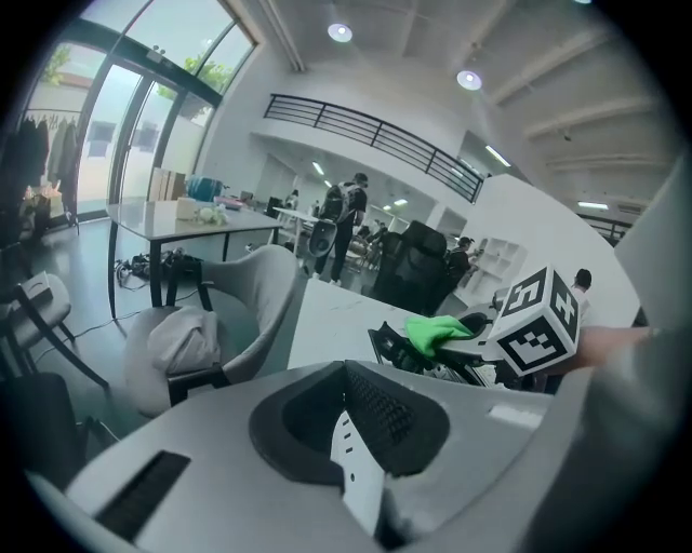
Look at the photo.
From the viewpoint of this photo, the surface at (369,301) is 51.7 cm away.
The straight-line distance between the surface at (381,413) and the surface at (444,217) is 463.4 cm.
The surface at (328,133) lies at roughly 311.3 cm from the camera.
